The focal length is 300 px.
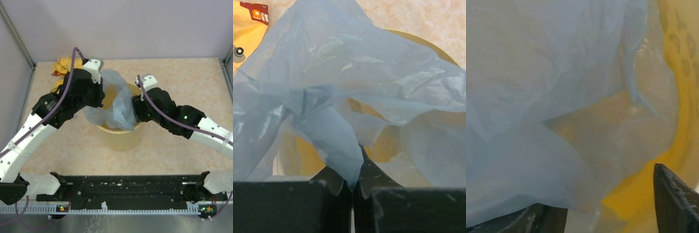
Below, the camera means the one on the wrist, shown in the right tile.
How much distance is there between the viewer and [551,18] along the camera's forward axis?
0.461 feet

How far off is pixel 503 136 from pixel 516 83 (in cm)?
2.4

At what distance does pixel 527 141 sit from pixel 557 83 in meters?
0.030

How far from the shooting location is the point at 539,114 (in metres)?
0.138

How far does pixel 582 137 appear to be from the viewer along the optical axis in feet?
0.498

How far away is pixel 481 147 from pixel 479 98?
2.1 cm

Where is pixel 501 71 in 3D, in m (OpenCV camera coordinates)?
(-0.035, -0.019, 0.139)

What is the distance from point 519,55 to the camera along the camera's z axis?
14.0cm

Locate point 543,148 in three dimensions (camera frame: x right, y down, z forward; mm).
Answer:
(-16, 14, 130)

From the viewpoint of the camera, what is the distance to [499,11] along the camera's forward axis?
5.53 inches

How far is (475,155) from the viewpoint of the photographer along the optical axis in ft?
0.430

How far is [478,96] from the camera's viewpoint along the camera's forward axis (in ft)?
0.446

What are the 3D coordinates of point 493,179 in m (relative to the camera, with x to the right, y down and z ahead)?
(-0.034, 0.025, 0.122)

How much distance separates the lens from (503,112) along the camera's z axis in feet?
0.442

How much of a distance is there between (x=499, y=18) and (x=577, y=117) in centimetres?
5.6

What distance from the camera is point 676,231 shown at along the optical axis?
0.301 feet

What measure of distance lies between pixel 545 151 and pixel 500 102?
0.095ft

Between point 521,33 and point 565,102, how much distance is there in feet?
0.118
